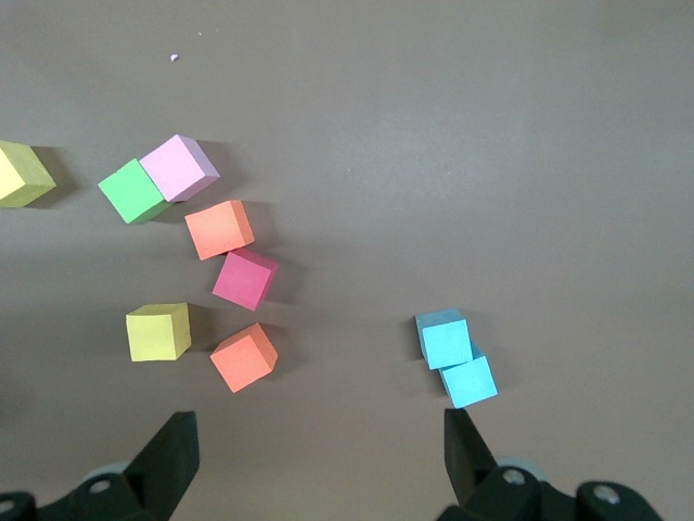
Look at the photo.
Edge to edge, how wide is the green block @ (136, 198)? Use cm.
5.8 centimetres
